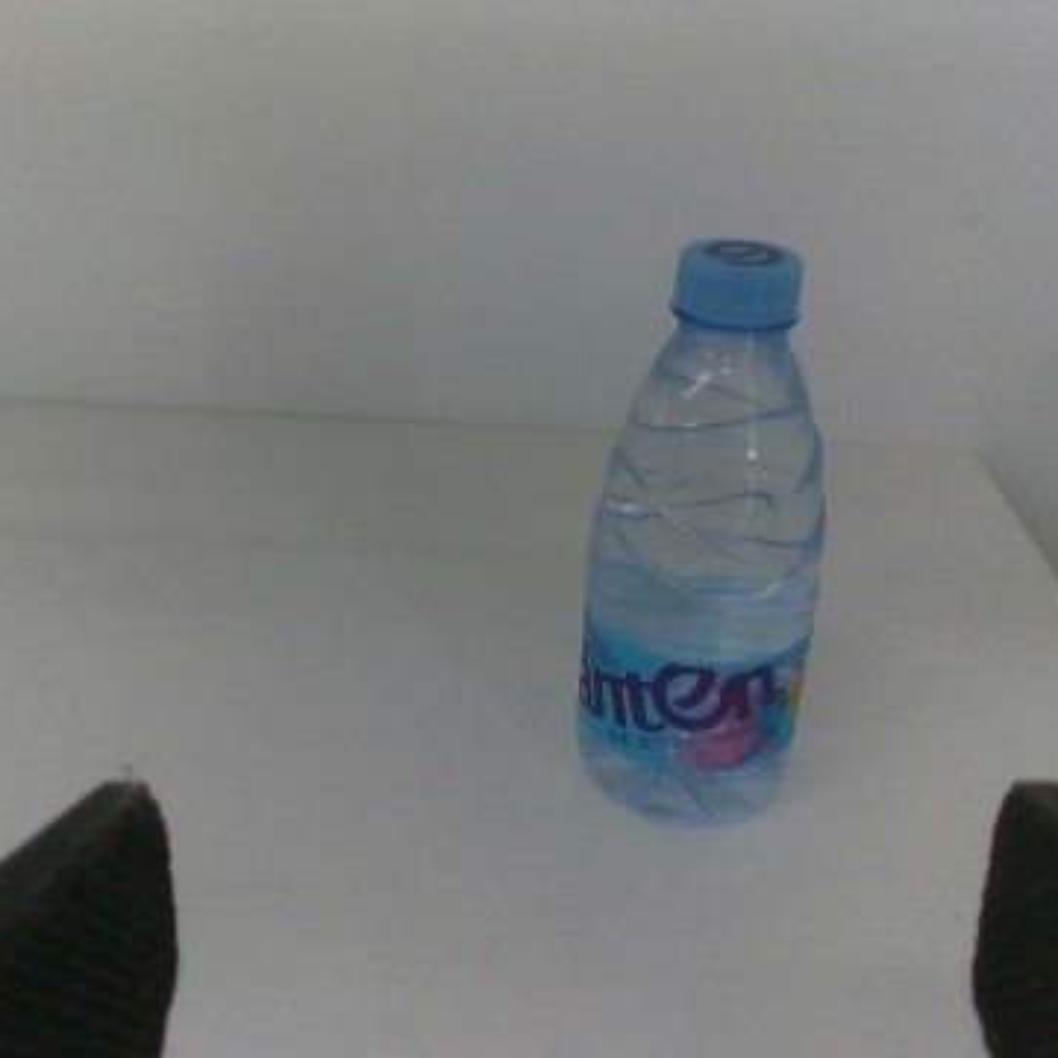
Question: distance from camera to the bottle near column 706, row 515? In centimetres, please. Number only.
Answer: 35

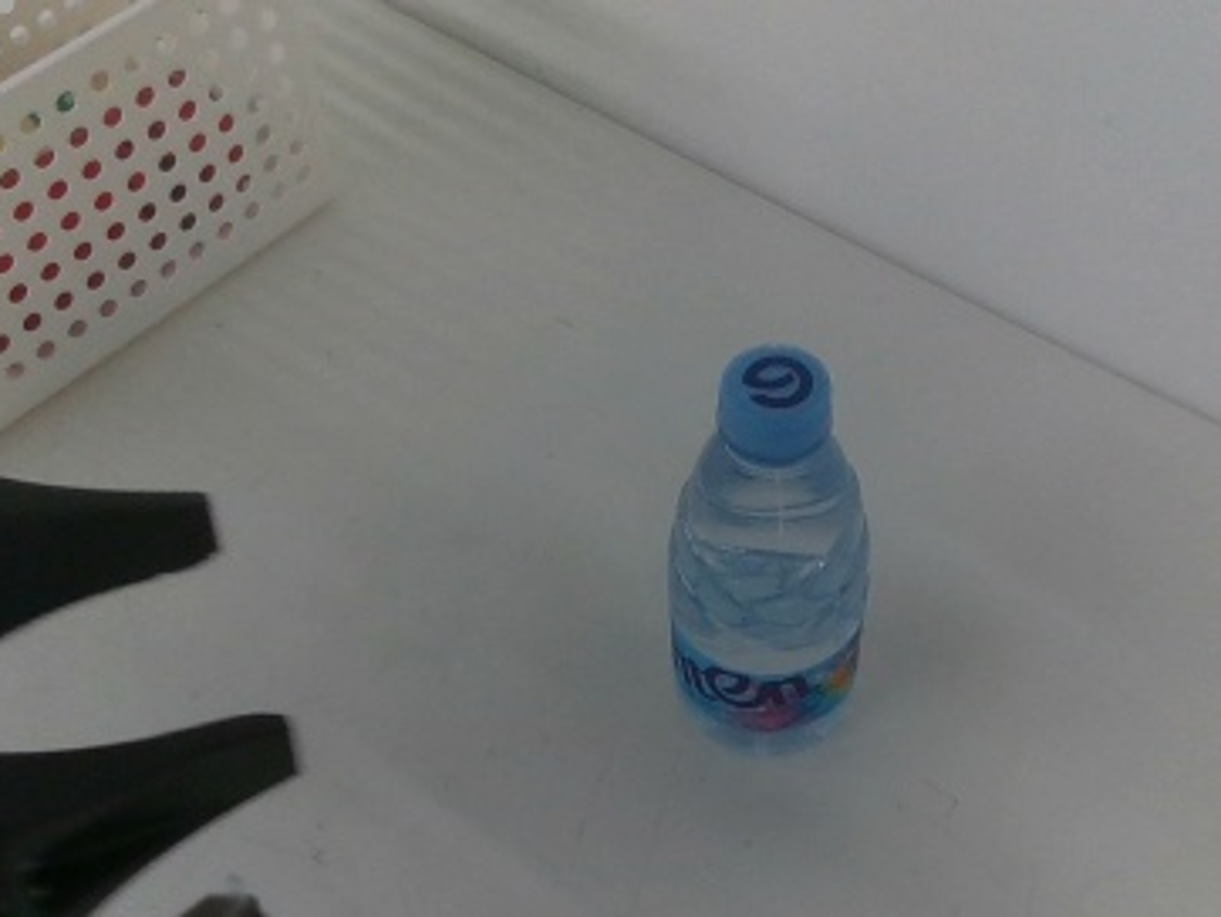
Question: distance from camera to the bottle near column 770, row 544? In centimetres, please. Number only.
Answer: 45

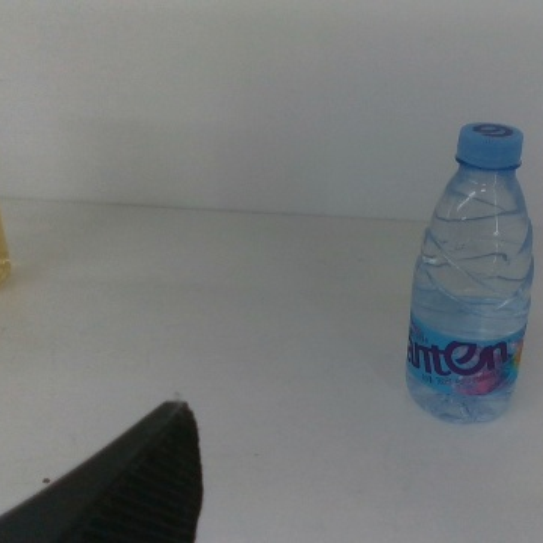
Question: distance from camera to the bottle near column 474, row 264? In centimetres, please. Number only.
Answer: 35

